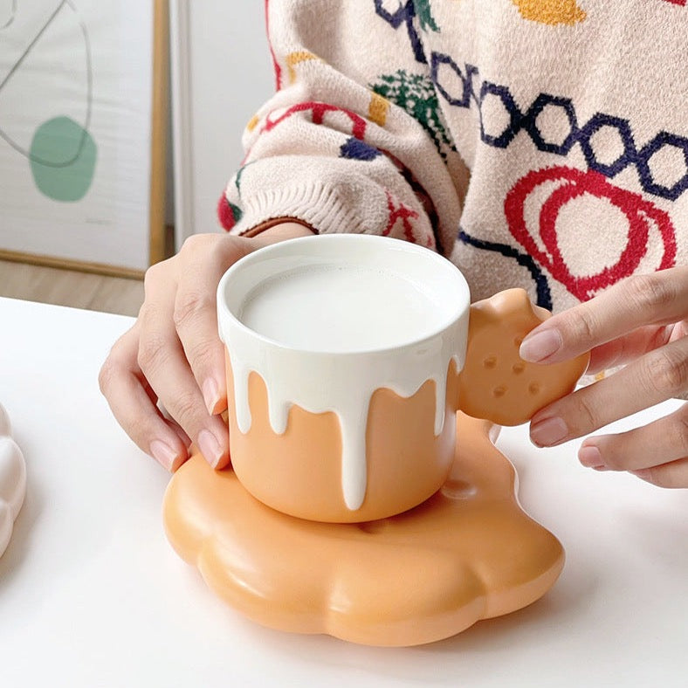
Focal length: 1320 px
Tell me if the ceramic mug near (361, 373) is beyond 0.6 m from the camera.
Nope.
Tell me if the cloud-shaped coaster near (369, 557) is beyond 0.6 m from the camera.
Nope.
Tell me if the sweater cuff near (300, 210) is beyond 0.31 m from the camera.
Yep.
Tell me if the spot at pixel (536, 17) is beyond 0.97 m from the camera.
Nope.
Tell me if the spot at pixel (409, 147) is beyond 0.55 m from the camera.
Yep.
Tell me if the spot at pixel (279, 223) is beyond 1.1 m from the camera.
Nope.
